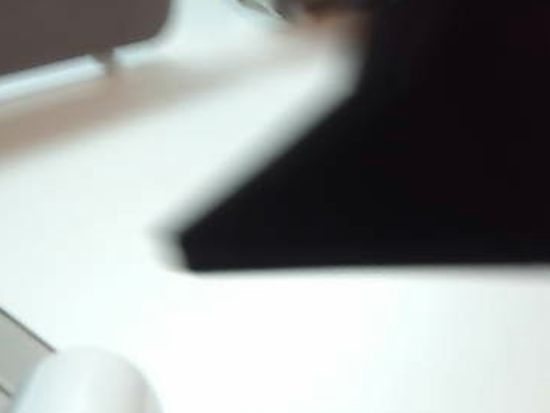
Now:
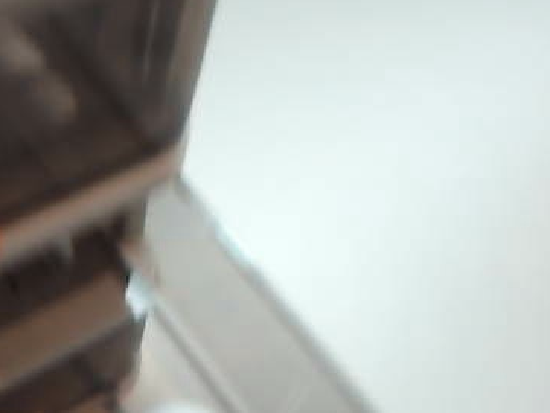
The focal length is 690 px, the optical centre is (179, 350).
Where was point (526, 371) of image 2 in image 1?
[219, 381]
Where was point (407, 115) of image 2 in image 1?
[141, 260]
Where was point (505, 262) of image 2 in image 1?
[205, 328]
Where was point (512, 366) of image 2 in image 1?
[210, 380]
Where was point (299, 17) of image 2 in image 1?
[70, 218]
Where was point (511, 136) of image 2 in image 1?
hidden
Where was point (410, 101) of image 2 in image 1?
[143, 253]
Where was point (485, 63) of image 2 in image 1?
hidden
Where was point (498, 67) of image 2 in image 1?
hidden
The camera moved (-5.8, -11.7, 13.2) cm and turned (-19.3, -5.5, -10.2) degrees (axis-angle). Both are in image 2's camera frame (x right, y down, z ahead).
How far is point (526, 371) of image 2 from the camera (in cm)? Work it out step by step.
Same point in image 1: (219, 381)
Lens distortion: small
Without the rotation = (219, 381) rotated by (19.3, 5.5, 10.2) degrees = (304, 156)
Parallax in x = 304 - 526 = -222 px
Pixels from centre = 304 - 179 = 125 px
Depth = (focal length · move right - pixels from centre · move ahead) / parallax = (690 · (-5.8) - 125 · 13.2) / (-222) = (-4002 - 1650) / (-222) = -5652 / (-222) = 25.5 cm
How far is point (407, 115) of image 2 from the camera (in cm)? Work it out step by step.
Same point in image 1: (141, 260)
Lens distortion: small
Without the rotation = (141, 260) rotated by (19.3, 5.5, 10.2) degrees = (248, 4)
Parallax in x = 248 - 407 = -159 px
Pixels from centre = 248 - 179 = 69 px
Depth = (focal length · move right - pixels from centre · move ahead) / parallax = (690 · (-5.8) - 69 · 13.2) / (-159) = (-4002 - 910.8) / (-159) = -4912.8 / (-159) = 30.9 cm
